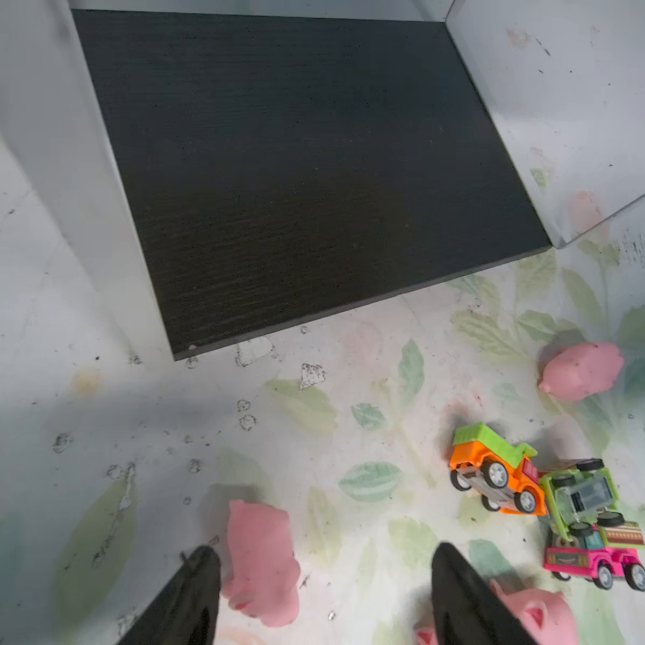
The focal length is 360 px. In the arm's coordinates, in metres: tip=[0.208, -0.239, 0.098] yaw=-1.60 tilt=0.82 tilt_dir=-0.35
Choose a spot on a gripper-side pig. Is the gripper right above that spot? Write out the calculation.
Gripper-side pig: pixel (260, 558)
Going straight down, the gripper lands at: (275, 518)
Gap right in the image ≈ -0.007 m
Gap up in the image ≈ -0.013 m
Image right, in the arm's axes = (cos(yaw), sin(yaw)) = (cos(-1.60), sin(-1.60)) = (-0.029, -1.000)
Image up, in the arm's axes = (-sin(yaw), cos(yaw)) = (1.000, -0.029)
Move = gap right · image right + gap up · image up = -0.007 · (-0.029, -1.000) + (-0.013) · (1.000, -0.029) = (-0.013, 0.007) m
Target = tip + move = (0.208, -0.239) + (-0.013, 0.007) = (0.195, -0.232) m
Distance to move = √((-0.013)² + 0.007²) = 0.015 m
Lined up (within 0.02 m)? 0.015 < 0.02, so yes
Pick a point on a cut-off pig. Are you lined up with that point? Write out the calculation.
Cut-off pig: pixel (539, 613)
Going straight down, the gripper lands at: (275, 518)
Gap right in the image ≈ 0.127 m
Gap up in the image ≈ -0.044 m
Image right, in the arm's axes = (cos(yaw), sin(yaw)) = (cos(-1.60), sin(-1.60)) = (-0.029, -1.000)
Image up, in the arm's axes = (-sin(yaw), cos(yaw)) = (1.000, -0.029)
Move = gap right · image right + gap up · image up = 0.127 · (-0.029, -1.000) + (-0.044) · (1.000, -0.029) = (-0.048, -0.126) m
Target = tip + move = (0.208, -0.239) + (-0.048, -0.126) = (0.160, -0.365) m
Distance to move = √((-0.048)² + (-0.126)²) = 0.135 m
Lined up (within 0.02 m)? 0.135 ≥ 0.02, so no
